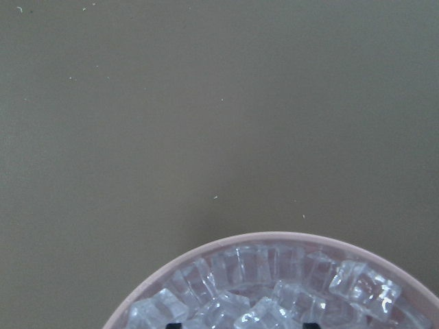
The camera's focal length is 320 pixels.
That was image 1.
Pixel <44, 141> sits 26.6 cm from the camera.
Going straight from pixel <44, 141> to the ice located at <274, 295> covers 21.7 cm.
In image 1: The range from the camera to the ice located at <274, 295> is 17.9 cm.
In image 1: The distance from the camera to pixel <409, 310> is 16.6 cm.
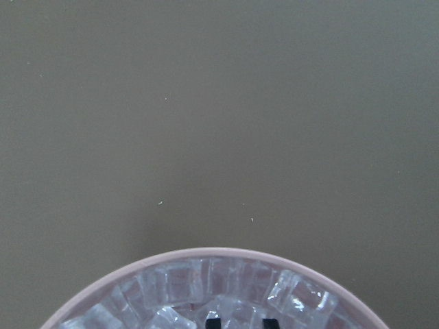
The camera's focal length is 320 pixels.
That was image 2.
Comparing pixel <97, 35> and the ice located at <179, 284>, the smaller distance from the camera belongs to the ice located at <179, 284>.
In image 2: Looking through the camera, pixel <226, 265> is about 18.2 cm away.
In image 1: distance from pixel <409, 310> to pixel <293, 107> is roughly 15.7 cm
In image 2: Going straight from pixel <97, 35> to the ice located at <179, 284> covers 19.7 cm.
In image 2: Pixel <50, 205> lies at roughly 23.6 cm from the camera.
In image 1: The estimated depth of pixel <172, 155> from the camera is 25.7 cm.
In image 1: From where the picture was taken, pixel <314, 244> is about 23.8 cm away.
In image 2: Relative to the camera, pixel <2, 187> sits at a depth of 23.7 cm.
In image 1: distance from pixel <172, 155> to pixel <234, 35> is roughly 11.3 cm
